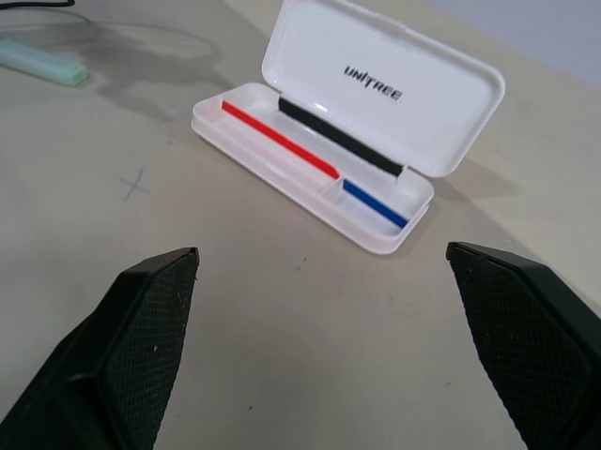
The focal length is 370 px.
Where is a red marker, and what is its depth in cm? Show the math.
Location: (326, 168)
Edges: (222, 103), (339, 176)
Size in pixels = sqrt((339 - 222)**2 + (176 - 103)**2) = 138 px
Physical size ~ 12.0 cm
Depth = focal length * physical size / size in pixels = 370 * 12.0 / 138 = 32.2 cm
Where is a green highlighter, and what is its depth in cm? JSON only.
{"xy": [34, 61], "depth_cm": 31.2}
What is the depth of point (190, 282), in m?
0.097
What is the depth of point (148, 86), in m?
0.339
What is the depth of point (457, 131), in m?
0.281
